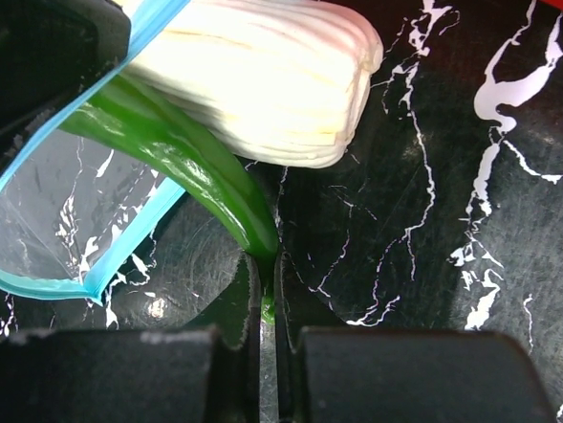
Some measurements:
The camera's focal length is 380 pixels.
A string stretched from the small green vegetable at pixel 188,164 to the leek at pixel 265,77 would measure 0.036 m.
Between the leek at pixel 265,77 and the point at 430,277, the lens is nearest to the leek at pixel 265,77.
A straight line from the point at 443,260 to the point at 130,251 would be 0.150 m long.
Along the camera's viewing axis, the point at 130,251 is 0.193 m out.
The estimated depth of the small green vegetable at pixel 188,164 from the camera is 0.116 m.
